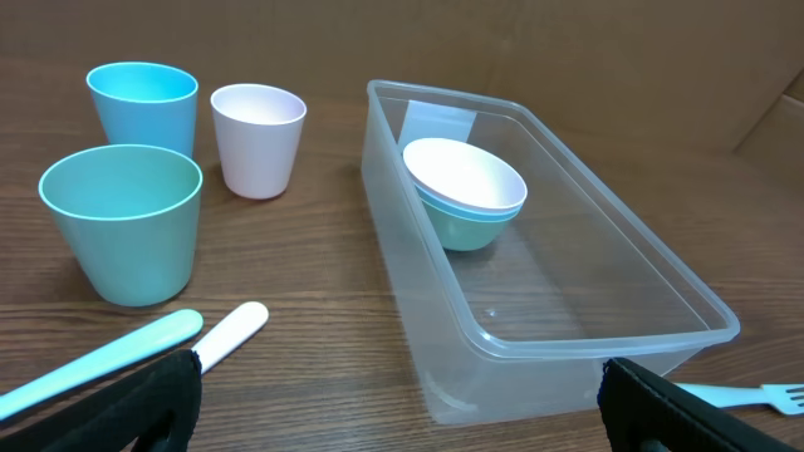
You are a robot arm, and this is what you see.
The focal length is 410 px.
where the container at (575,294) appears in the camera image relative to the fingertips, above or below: Above
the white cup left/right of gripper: Left
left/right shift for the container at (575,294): 153mm right
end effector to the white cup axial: 308mm
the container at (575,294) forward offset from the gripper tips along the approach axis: 228mm
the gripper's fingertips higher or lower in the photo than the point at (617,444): Higher
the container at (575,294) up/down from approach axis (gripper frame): 141mm down
